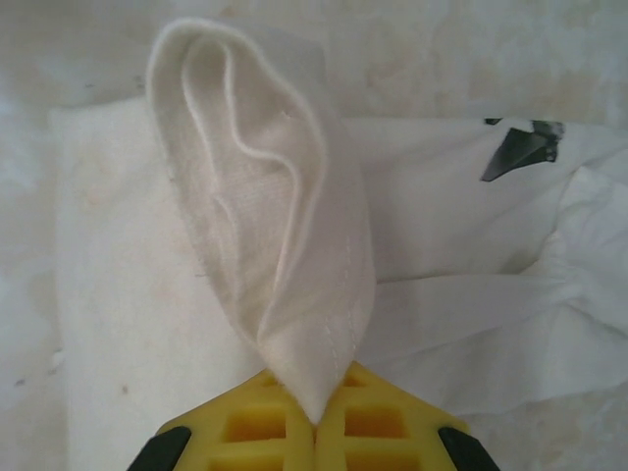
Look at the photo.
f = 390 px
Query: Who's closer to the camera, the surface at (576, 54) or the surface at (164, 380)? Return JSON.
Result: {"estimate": "surface at (164, 380)"}
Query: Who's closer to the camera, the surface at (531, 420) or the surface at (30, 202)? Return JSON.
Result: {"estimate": "surface at (30, 202)"}
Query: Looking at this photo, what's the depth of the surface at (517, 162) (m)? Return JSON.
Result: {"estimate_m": 0.23}
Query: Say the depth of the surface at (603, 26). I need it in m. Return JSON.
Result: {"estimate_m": 0.25}
